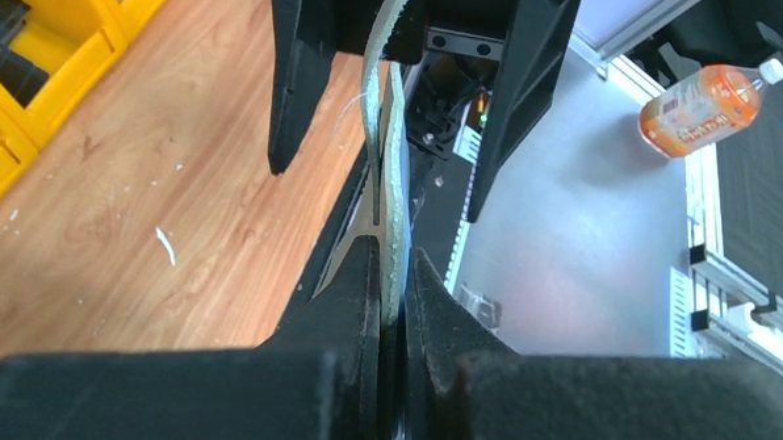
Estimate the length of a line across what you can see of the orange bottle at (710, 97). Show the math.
Real span ≈ 10.4 cm
Edges: (697, 72), (730, 134)
Apparent span = √((730 - 697)² + (134 - 72)²) = 70 px
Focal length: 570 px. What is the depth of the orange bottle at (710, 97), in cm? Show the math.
Distance from the camera = focal length × real span / apparent span = 570 × 10.4 / 70 = 84.7 cm
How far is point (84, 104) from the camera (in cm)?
46.3
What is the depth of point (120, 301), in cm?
41.9
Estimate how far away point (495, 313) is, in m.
0.600
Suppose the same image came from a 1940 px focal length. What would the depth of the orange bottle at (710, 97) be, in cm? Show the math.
Distance from the camera = focal length × real span / apparent span = 1940 × 10.4 / 70 = 288.2 cm
